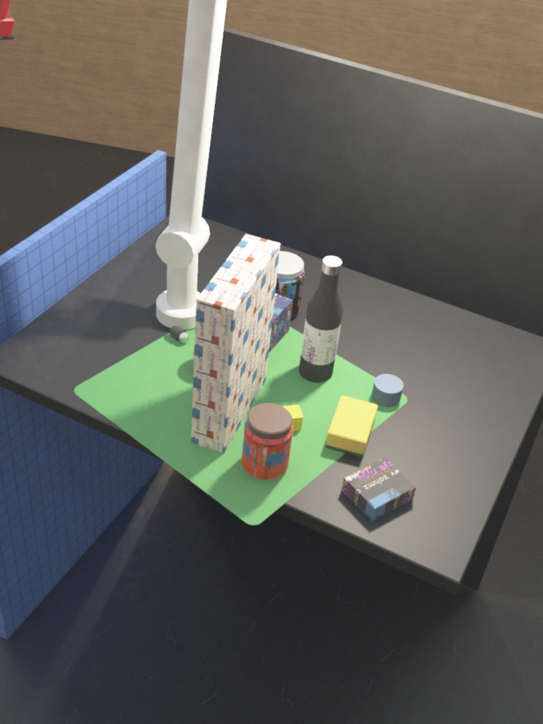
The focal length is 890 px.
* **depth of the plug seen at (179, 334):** 1.6 m
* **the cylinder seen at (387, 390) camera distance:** 1.5 m
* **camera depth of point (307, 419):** 1.5 m
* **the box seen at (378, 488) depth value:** 1.3 m
